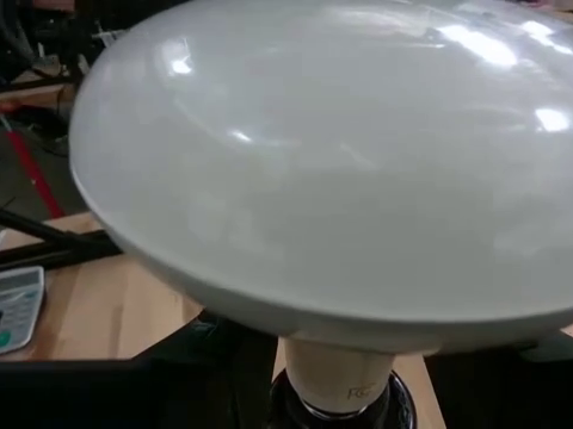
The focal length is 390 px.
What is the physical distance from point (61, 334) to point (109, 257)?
0.168 metres

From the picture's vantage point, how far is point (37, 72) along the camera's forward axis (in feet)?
6.409

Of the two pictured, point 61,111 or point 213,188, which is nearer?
point 213,188

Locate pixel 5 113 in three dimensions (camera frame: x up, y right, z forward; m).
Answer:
(0.453, -1.258, 1.850)

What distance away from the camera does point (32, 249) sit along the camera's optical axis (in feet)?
2.490

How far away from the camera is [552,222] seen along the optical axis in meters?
0.052

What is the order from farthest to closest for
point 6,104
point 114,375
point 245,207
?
point 6,104, point 245,207, point 114,375

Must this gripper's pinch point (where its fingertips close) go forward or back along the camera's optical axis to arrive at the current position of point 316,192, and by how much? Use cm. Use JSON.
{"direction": "back", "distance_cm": 5.2}

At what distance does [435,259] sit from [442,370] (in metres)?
0.046

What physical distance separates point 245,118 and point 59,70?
2.270 m

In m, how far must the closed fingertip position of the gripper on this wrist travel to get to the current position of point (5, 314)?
0.700

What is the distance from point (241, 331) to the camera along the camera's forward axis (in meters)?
0.071

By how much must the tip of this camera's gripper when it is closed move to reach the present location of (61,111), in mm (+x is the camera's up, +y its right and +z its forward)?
(501, -1068, 1797)

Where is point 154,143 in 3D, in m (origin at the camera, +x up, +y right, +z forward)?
(0.012, -0.021, 0.065)

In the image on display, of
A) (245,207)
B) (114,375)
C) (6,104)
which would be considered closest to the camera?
(114,375)

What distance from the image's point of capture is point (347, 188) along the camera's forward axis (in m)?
0.056

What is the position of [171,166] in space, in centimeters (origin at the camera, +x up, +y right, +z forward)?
(0.8, -1.8, 6.3)

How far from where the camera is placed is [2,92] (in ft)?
5.944

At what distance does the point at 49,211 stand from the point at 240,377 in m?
2.455

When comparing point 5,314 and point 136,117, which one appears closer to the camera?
point 136,117

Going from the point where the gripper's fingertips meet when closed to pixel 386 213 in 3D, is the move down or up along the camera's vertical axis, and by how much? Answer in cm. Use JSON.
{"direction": "up", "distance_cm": 1.8}

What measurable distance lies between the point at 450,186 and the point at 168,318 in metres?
0.611

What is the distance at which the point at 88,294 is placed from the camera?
67.2cm

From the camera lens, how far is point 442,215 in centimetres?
5.3

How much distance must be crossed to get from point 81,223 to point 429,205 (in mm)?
902

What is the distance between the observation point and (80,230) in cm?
81.5

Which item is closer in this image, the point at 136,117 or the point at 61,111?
the point at 136,117
